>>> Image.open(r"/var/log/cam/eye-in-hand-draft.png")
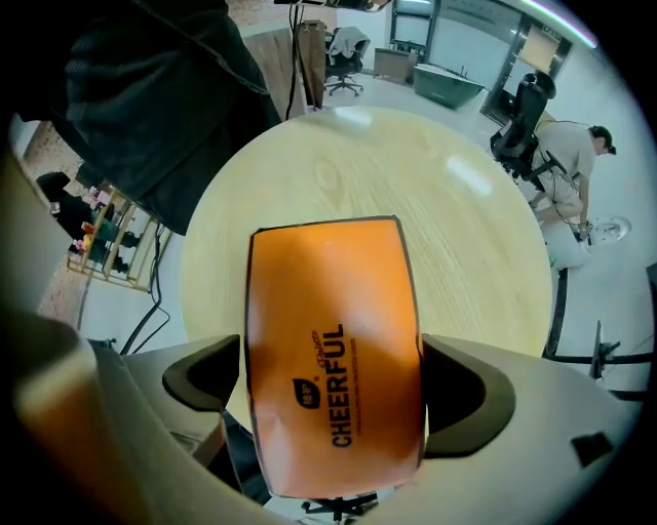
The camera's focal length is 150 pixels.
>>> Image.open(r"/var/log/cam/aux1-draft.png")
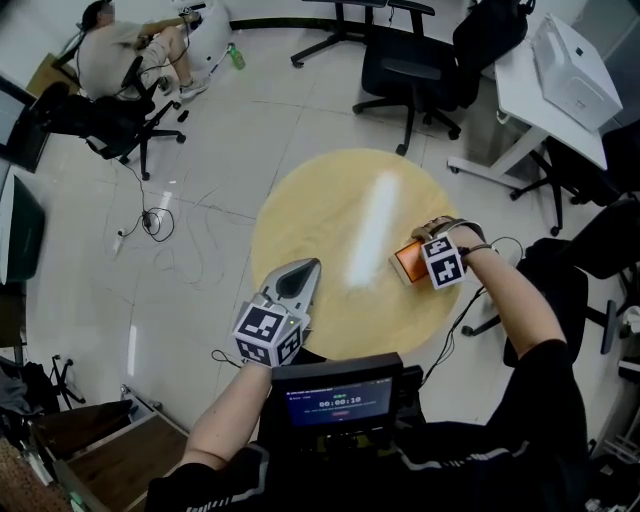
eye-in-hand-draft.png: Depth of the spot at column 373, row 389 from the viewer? Somewhere near 83 mm.
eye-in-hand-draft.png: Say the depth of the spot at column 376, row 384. It's 84 mm away.
